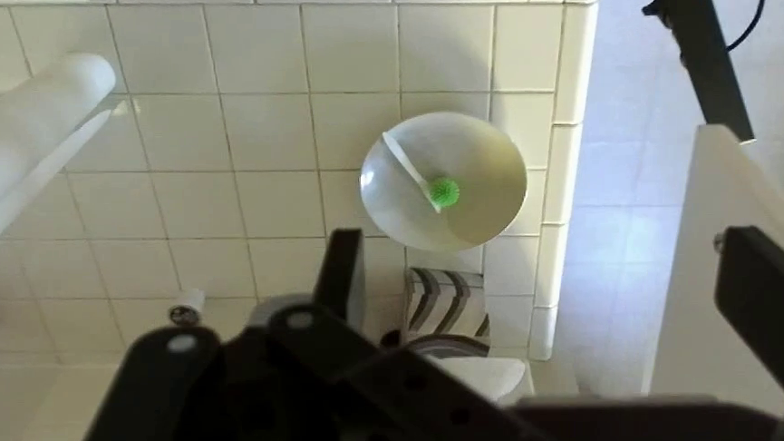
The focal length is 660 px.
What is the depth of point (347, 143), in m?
0.853
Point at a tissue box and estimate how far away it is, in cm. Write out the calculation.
Pixel: (446, 319)
Opposite edges: (406, 310), (487, 316)
Size in the image = √((487 − 406)² + (316 − 310)²) = 81 px
Actual size ≈ 11.0 cm
Depth = focal length × actual size ÷ size in the image = 660 × 11.0 ÷ 81 = 89.6 cm
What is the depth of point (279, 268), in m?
0.960
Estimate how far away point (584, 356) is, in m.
2.394
